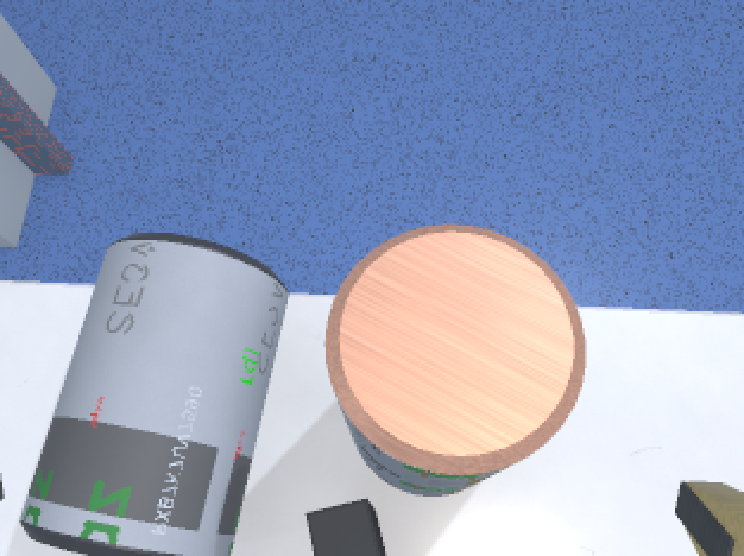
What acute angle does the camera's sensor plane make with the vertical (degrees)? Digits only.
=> 69
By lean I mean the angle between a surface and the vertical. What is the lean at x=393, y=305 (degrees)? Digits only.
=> 90
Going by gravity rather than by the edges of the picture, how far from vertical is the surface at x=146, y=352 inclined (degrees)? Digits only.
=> 86
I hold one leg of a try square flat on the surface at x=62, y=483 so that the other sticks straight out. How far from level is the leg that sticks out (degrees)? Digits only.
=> 68
